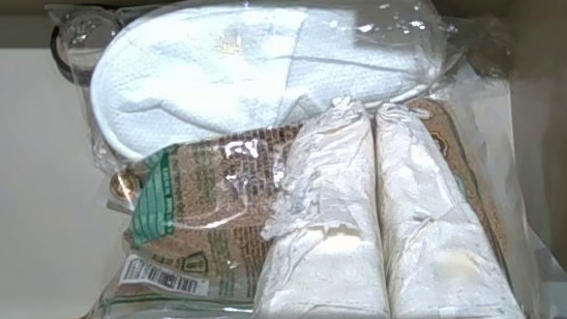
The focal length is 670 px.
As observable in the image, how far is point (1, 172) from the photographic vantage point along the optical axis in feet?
1.759

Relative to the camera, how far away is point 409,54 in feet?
1.608

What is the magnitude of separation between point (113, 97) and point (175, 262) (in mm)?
148

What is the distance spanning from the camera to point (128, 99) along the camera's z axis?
49.9 cm

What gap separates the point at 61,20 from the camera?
0.550 metres

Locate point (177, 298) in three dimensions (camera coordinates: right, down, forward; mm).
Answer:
(-58, 78, 375)

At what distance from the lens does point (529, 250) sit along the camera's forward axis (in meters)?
0.415

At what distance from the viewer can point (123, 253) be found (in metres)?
0.513

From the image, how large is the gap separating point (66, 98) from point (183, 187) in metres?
0.160

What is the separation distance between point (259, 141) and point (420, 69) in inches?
5.21

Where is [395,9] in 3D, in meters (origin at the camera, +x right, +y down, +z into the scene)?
(0.083, -0.109, 0.486)

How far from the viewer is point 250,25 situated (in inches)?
19.29

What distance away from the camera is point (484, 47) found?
519 millimetres

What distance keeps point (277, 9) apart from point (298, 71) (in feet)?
0.156

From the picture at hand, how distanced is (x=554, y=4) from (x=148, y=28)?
0.283m

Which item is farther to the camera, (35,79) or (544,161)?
(35,79)

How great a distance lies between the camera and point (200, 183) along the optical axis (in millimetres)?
453

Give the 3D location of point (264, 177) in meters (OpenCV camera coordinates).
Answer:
(-0.012, 0.012, 0.451)

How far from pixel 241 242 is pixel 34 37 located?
27.2cm
